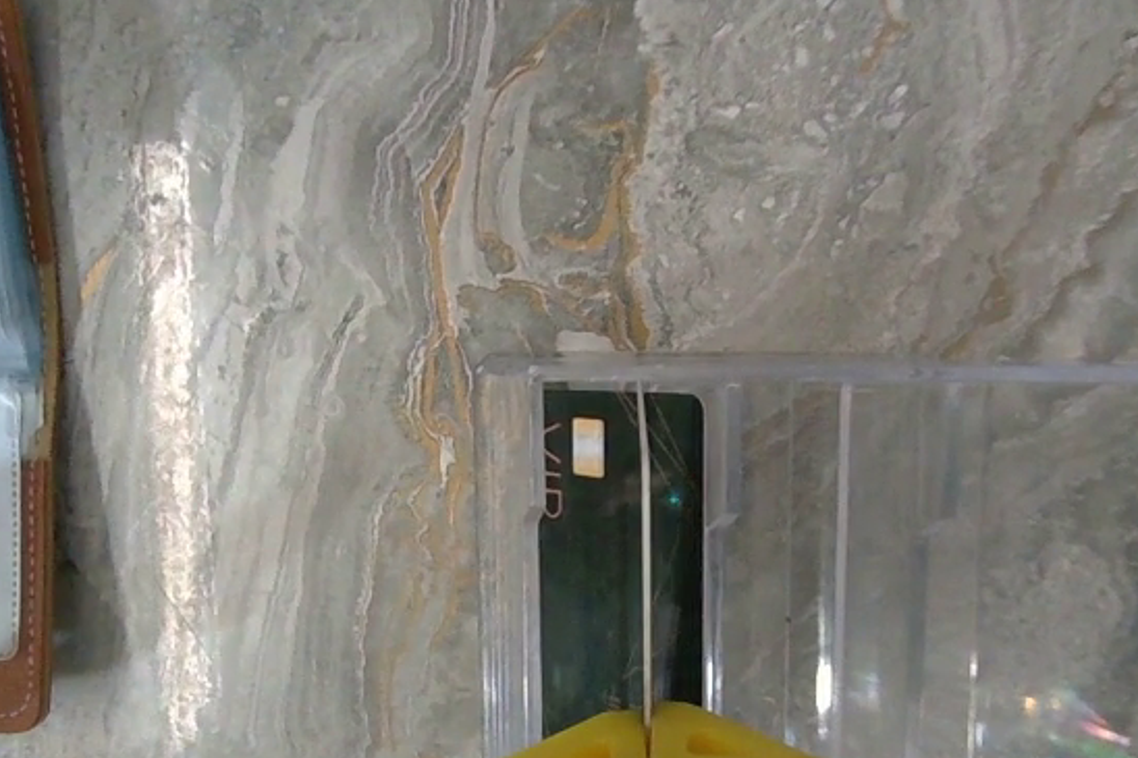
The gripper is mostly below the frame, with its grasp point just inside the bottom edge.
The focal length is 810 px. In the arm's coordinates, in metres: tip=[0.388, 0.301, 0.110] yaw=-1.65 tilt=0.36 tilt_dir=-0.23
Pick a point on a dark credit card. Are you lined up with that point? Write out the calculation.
Dark credit card: at (613, 597)
Going straight down, the gripper lands at: (627, 639)
Offset right in the picture: about -0.001 m
Offset up in the picture: about 0.006 m
Picture right, in the arm's axes = (cos(yaw), sin(yaw)) = (cos(-1.65), sin(-1.65)) = (-0.079, -0.997)
Picture up, in the arm's axes = (-sin(yaw), cos(yaw)) = (0.997, -0.079)
Move = offset right * picture right + offset up * picture up = -0.001 * (-0.079, -0.997) + 0.006 * (0.997, -0.079) = (0.006, 0.001) m
Target = tip + move = (0.388, 0.301) + (0.006, 0.001) = (0.394, 0.302) m
Length of the move = sqrt(0.006^2 + 0.001^2) = 0.006 m
Lined up (within 0.02 m)? 0.006 < 0.02, so yes
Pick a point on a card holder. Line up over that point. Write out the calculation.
Card holder: at (17, 354)
Going straight down, the gripper lands at: (627, 639)
Offset right in the picture: about -0.125 m
Offset up in the picture: about 0.048 m
Picture right, in the arm's axes = (cos(yaw), sin(yaw)) = (cos(-1.65), sin(-1.65)) = (-0.079, -0.997)
Picture up, in the arm's axes = (-sin(yaw), cos(yaw)) = (0.997, -0.079)
Move = offset right * picture right + offset up * picture up = -0.125 * (-0.079, -0.997) + 0.048 * (0.997, -0.079) = (0.058, 0.121) m
Target = tip + move = (0.388, 0.301) + (0.058, 0.121) = (0.446, 0.422) m
Length of the move = sqrt(0.058^2 + 0.121^2) = 0.134 m
Lined up to begin with (within 0.02 m)? 0.134 >= 0.02, so no
